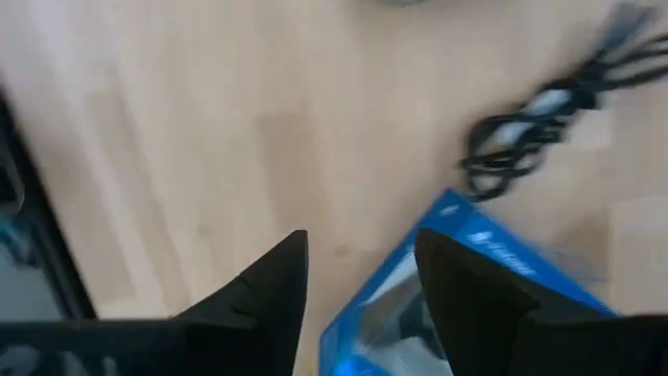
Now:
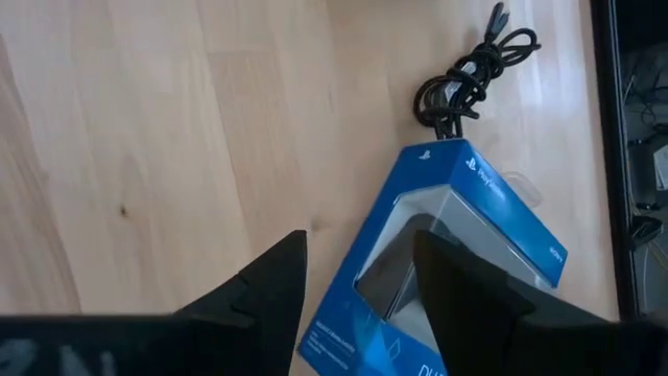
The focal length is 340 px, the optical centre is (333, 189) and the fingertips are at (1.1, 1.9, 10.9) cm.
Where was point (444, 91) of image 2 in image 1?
[500, 134]
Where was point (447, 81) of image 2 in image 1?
[506, 123]
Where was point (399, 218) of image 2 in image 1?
[408, 265]
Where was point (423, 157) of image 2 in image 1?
[447, 210]
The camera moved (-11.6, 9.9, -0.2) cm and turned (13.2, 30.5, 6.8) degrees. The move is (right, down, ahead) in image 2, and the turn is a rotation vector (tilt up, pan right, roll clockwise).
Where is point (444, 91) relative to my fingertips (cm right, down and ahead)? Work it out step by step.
Match in image 1: (500, 134)
Lens distortion: small
Corrected for the turn = (500, 134) rotated by (-13.2, -30.5, -6.8) degrees = (304, 209)
Parallax in x = 304 - 444 = -140 px
Pixels from centre = 304 - 333 = -29 px
Depth = (focal length * move right - pixels from centre * move ahead) / parallax = (340 * (-11.6) - (-29) * (-0.2)) / (-140) = (-3944 - 5.8) / (-140) = -3949.8 / (-140) = 28.2 cm
Right of the camera = (x - centre x) * depth / focal length = (444 - 333) * 28.2 / 340 = 9.2 cm
Down from the camera = (y - centre y) * depth / focal length = (91 - 189) * 28.2 / 340 = -8.1 cm
Offset = (right, down, depth) - fingertips = (9.2, -8.1, 28.2) - (1.1, 1.9, 10.9) = (8.1, -10.0, 17.3) cm
Between the fingers? no
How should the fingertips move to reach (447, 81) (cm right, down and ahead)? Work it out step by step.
Match in image 1: (506, 123)
Lens distortion: small
Corrected for the turn = (506, 123) rotated by (-13.2, -30.5, -6.8) degrees = (307, 199)
Parallax in x = 307 - 447 = -140 px
Pixels from centre = 307 - 333 = -26 px
Depth = (focal length * move right - pixels from centre * move ahead) / parallax = (340 * (-11.6) - (-26) * (-0.2)) / (-140) = (-3944 - 5.2) / (-140) = -3949.2 / (-140) = 28.2 cm
Right of the camera = (x - centre x) * depth / focal length = (447 - 333) * 28.2 / 340 = 9.5 cm
Down from the camera = (y - centre y) * depth / focal length = (81 - 189) * 28.2 / 340 = -9.0 cm
Offset = (right, down, depth) - fingertips = (9.5, -9.0, 28.2) - (1.1, 1.9, 10.9) = (8.4, -10.9, 17.3) cm
Between the fingers? no
